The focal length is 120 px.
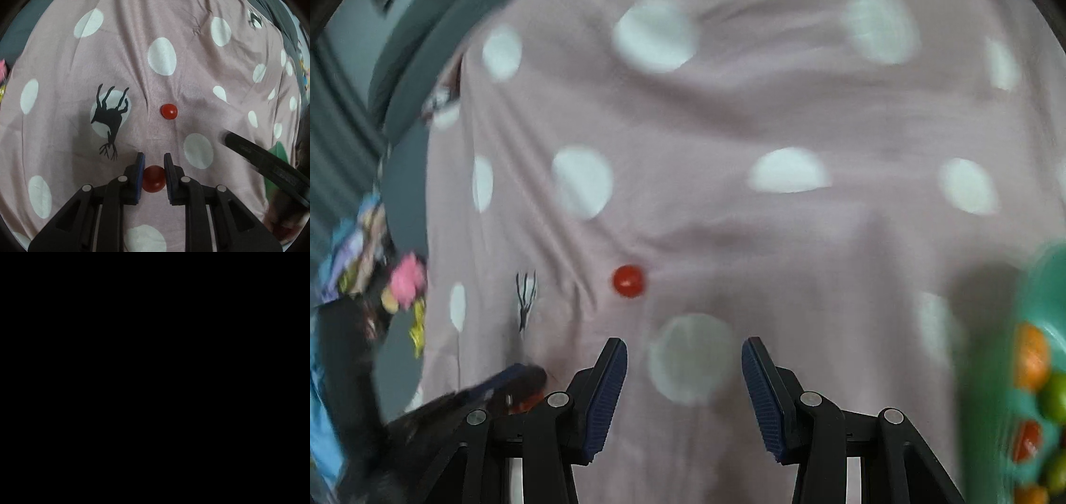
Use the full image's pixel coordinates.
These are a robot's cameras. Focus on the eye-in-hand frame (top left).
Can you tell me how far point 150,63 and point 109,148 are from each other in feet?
0.510

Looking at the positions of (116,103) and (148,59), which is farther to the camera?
(148,59)

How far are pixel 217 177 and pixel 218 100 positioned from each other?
170 millimetres

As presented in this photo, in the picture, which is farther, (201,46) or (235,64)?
(235,64)

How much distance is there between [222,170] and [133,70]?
0.245 metres

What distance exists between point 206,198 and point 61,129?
0.200 meters

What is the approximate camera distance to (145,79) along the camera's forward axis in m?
0.180

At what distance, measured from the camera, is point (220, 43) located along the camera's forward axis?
189mm

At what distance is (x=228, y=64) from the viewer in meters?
0.224

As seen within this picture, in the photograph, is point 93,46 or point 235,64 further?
point 235,64

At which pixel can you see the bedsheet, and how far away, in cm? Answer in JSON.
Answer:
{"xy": [193, 87], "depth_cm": 22.6}

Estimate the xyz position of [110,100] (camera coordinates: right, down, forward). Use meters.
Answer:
(-0.065, -0.038, 0.163)

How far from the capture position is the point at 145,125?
0.536ft

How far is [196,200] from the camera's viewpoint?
56 millimetres

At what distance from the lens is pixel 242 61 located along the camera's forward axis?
0.705 ft

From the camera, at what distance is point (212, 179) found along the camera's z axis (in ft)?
0.602

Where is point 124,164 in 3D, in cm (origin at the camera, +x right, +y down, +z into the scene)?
(-3.7, 4.5, 13.6)

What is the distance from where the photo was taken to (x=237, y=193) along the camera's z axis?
6.65 inches
